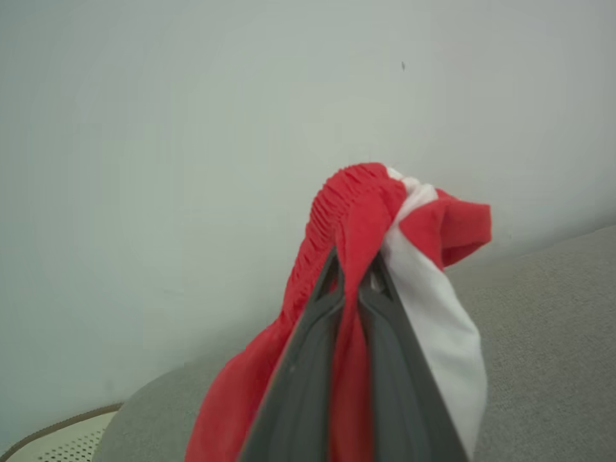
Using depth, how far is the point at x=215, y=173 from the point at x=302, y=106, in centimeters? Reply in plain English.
The Euclidean distance from the point at x=215, y=173 to the point at x=302, y=106 measures 12.5 cm.

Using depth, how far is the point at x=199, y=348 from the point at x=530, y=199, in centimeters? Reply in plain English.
The Euclidean distance from the point at x=199, y=348 to the point at x=530, y=199 measures 56.0 cm.

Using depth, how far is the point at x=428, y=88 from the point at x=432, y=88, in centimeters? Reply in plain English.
The Euclidean distance from the point at x=428, y=88 to the point at x=432, y=88 measures 0.5 cm.

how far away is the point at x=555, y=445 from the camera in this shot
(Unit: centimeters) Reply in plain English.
From the viewpoint of this photo, the point at x=555, y=445 is 20.1 cm away.

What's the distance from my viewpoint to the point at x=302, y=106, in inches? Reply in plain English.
Seen from the camera, the point at x=302, y=106 lies at a depth of 13.6 in.

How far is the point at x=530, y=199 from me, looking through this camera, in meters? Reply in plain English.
Seen from the camera, the point at x=530, y=199 lies at a depth of 0.449 m.

